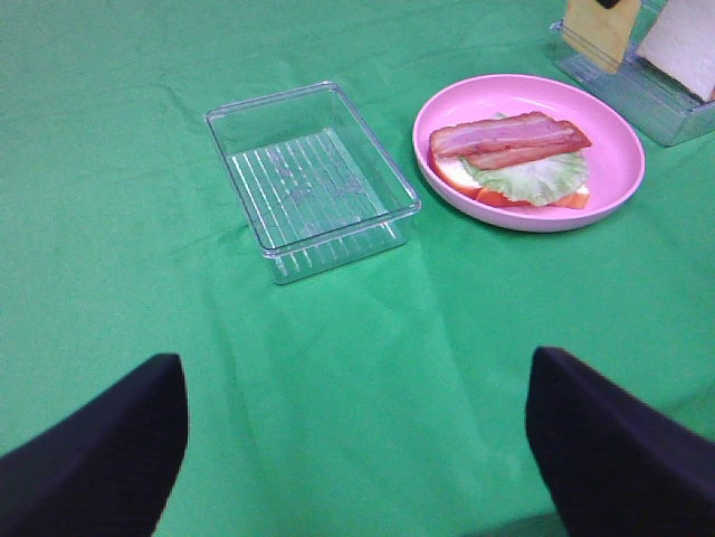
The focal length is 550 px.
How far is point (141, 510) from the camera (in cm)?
9.7
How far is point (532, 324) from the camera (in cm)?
42.1
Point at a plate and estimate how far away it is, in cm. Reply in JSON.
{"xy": [615, 157], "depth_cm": 53.1}
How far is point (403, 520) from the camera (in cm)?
33.2
